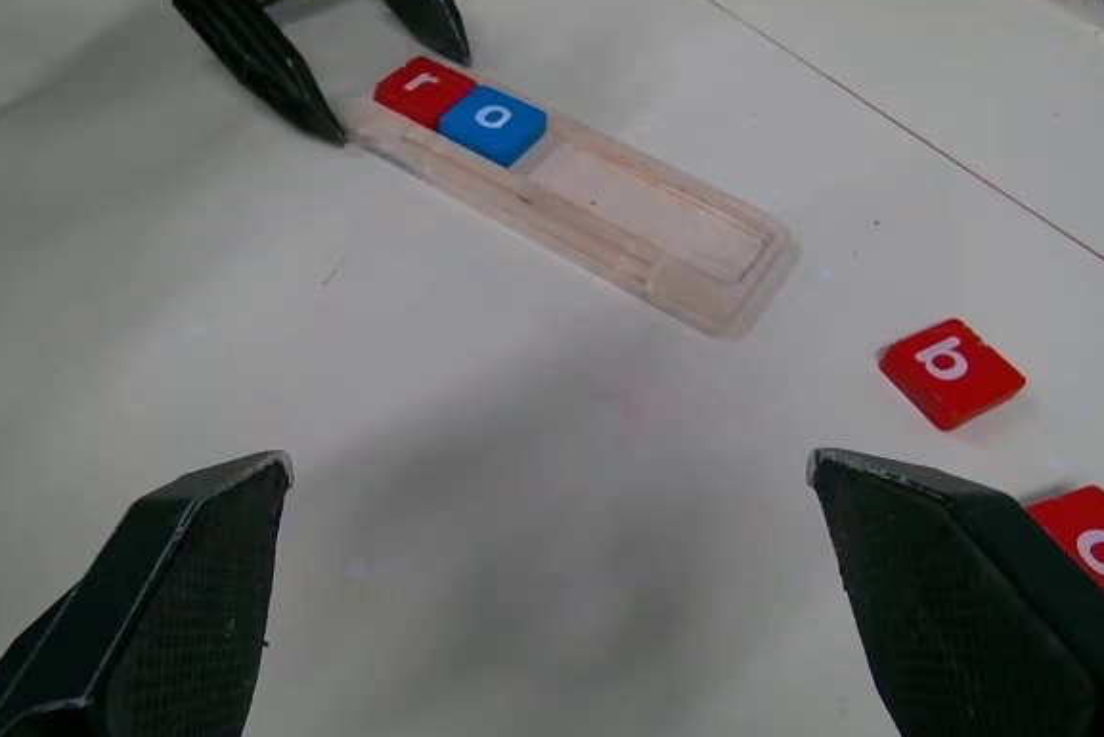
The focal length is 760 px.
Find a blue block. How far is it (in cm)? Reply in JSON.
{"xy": [500, 127], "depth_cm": 26.8}
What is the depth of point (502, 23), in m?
0.324
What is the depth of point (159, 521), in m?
0.072
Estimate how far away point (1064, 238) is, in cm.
26.4
